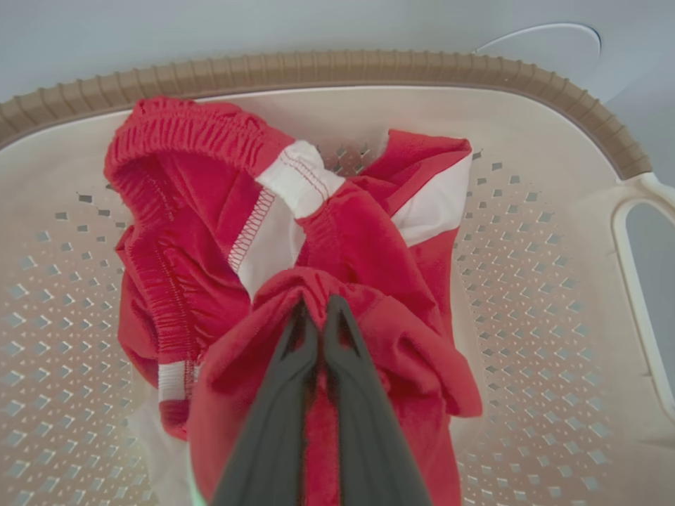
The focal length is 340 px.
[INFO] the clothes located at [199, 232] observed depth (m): 0.169
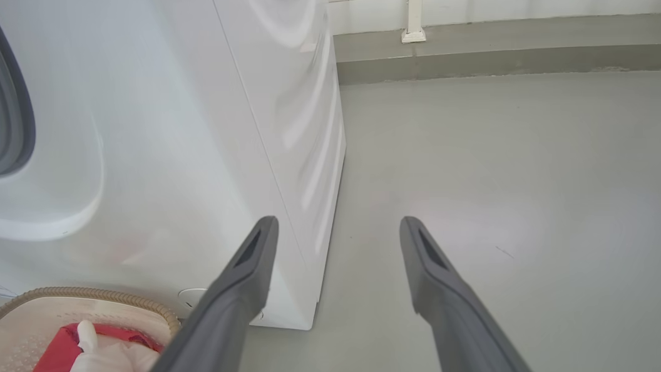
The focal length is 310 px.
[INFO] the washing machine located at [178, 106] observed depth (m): 0.190
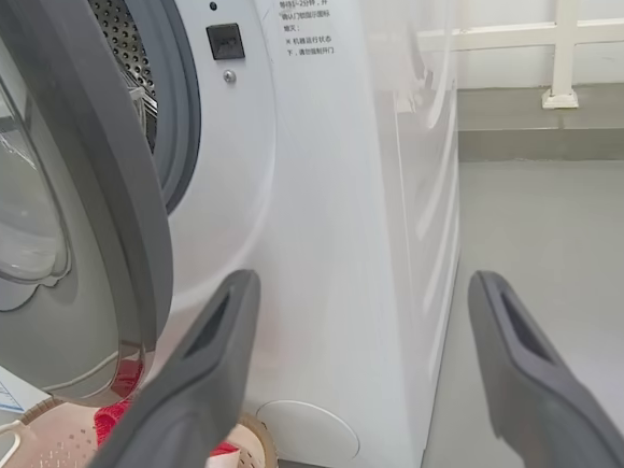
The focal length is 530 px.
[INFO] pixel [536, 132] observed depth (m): 1.129
